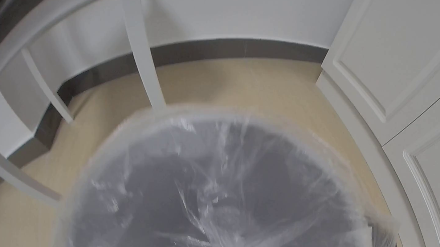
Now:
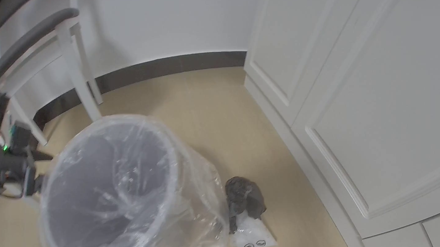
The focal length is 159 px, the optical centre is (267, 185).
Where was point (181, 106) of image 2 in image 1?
[251, 98]
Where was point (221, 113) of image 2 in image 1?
[298, 113]
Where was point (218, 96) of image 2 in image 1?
[291, 92]
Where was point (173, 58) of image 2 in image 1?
[238, 40]
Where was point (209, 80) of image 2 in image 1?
[277, 71]
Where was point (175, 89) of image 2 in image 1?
[241, 77]
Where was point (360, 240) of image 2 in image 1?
out of view
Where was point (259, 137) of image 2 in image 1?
[341, 149]
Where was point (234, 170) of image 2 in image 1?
hidden
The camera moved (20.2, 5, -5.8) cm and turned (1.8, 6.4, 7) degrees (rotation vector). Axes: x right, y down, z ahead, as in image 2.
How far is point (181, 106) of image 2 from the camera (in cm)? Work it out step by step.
Match in image 1: (251, 98)
Lens distortion: too large to triangulate
Depth by eye ≈ 54.6 cm
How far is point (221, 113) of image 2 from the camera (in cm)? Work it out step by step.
Match in image 1: (298, 113)
Lens distortion: too large to triangulate
Depth by eye ≈ 58.1 cm
